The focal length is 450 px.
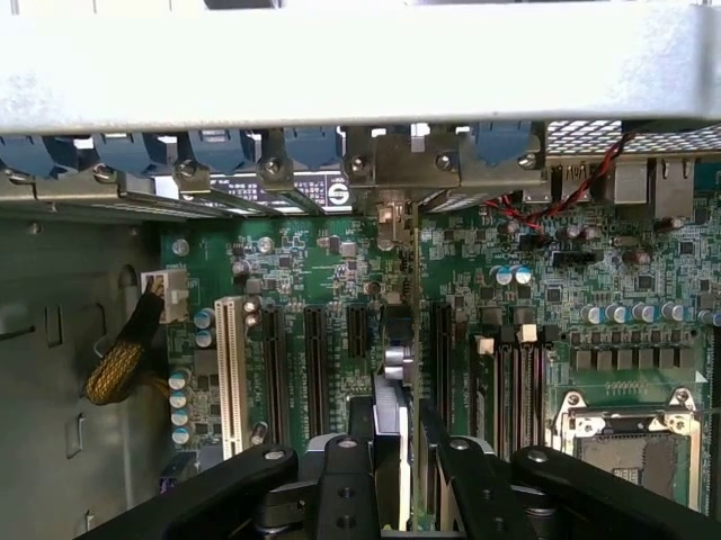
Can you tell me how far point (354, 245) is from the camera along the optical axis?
0.709ft

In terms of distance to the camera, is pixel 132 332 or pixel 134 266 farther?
pixel 134 266

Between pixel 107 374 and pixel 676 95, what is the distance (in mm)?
170

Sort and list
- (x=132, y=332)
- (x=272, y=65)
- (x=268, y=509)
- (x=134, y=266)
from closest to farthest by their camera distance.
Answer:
(x=272, y=65), (x=268, y=509), (x=132, y=332), (x=134, y=266)

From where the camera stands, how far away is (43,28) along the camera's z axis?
62 mm

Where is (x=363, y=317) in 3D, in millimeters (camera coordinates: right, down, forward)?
(2, 20, 213)

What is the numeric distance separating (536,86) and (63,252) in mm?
162

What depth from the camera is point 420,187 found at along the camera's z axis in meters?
0.108

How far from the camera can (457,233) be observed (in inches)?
8.54

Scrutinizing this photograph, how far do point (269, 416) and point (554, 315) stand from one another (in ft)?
0.492

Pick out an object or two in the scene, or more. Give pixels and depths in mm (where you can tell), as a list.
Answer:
- green motherboard (305, 281): 218 mm
- gpu (395, 388)

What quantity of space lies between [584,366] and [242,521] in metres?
0.183

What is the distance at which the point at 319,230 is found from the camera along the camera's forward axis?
21.7 centimetres

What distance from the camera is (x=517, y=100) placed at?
0.064 meters

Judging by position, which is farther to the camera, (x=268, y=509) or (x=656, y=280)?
(x=656, y=280)

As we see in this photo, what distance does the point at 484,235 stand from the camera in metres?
0.217

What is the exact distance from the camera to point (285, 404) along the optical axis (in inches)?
8.62

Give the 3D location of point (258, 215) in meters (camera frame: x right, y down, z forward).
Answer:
(-0.049, -0.029, 0.215)
